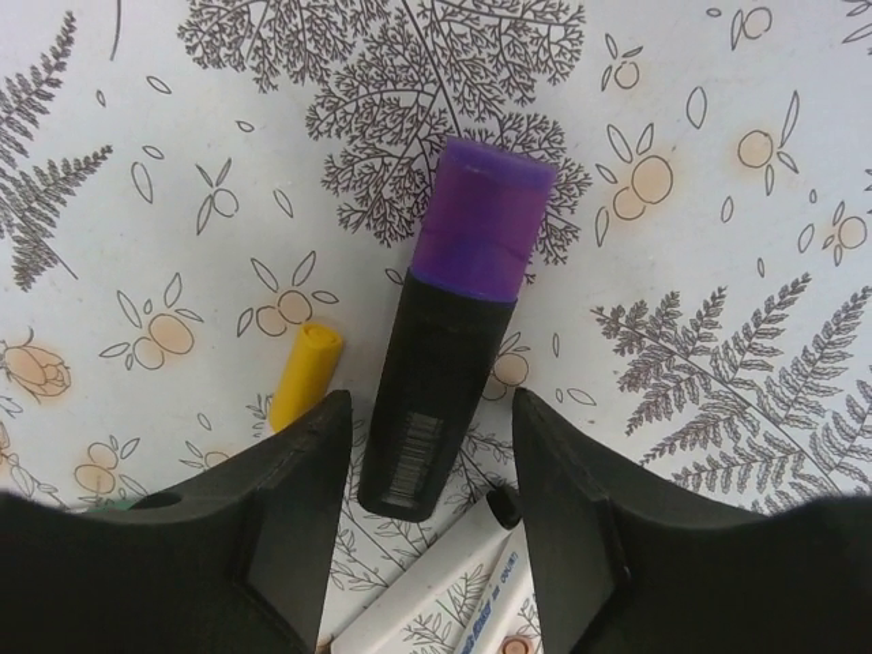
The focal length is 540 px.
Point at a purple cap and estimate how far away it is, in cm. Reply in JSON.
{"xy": [492, 191], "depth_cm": 11.6}
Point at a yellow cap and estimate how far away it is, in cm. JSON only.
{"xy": [314, 360], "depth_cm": 14.2}
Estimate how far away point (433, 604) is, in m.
0.18
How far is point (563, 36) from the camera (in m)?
0.12
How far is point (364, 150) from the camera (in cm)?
12.8
